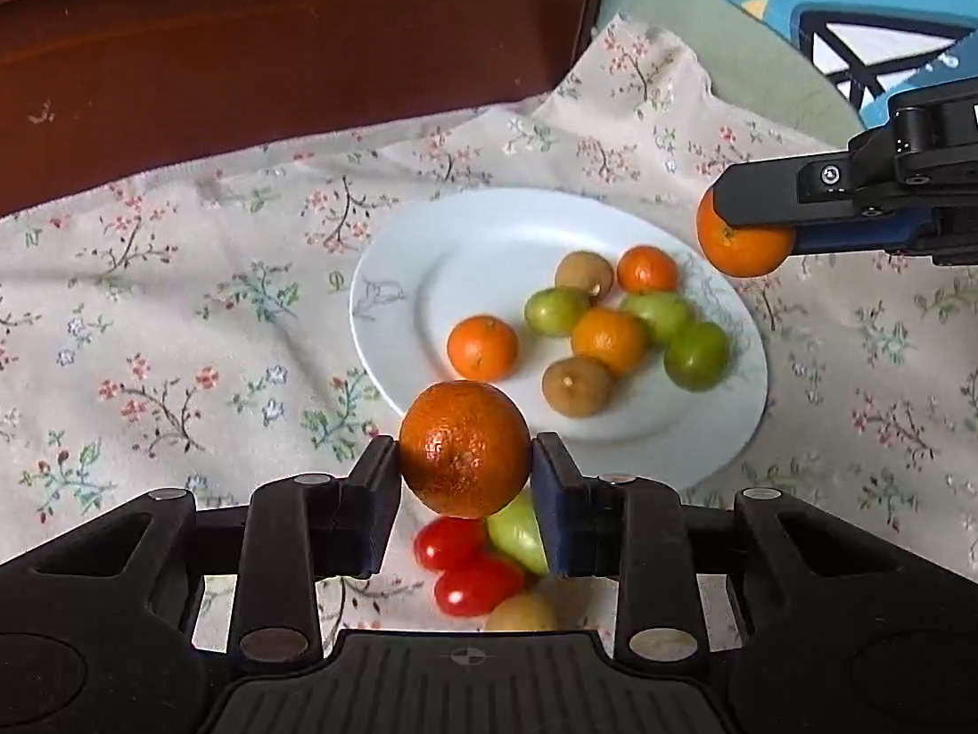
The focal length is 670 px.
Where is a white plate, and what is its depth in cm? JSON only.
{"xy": [461, 256], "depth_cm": 34.4}
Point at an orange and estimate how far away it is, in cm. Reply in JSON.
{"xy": [461, 437], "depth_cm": 14.0}
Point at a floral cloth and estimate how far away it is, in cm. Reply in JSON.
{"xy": [85, 352], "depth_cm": 26.4}
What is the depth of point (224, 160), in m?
0.363
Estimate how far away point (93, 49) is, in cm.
28.0
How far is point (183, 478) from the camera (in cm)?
22.6
